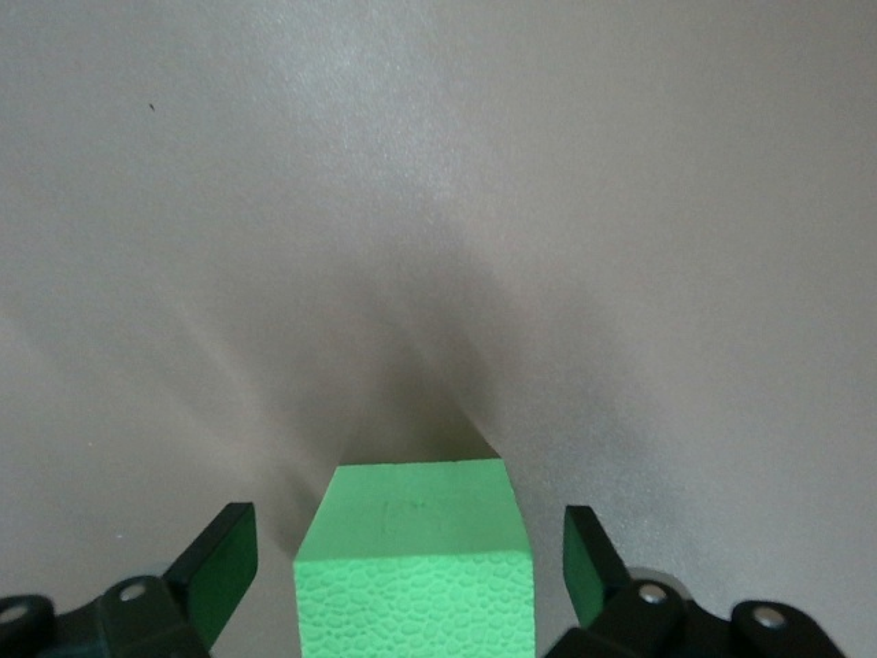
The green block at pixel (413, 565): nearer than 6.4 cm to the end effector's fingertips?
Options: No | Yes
Yes

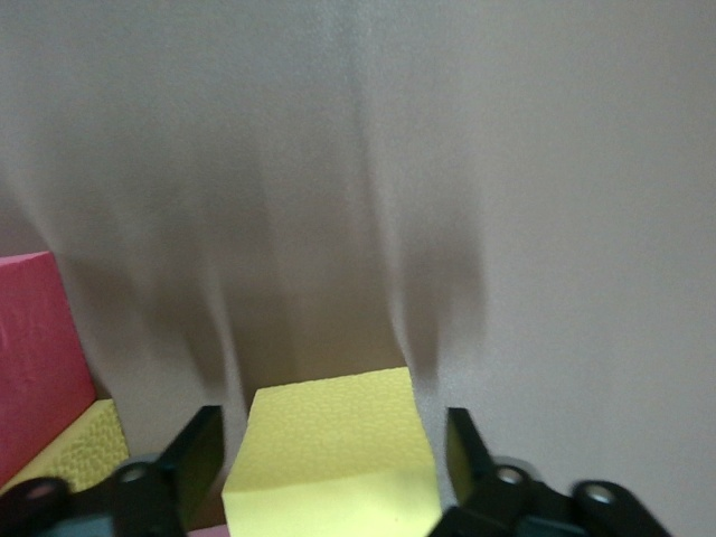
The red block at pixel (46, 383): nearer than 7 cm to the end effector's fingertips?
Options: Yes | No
No

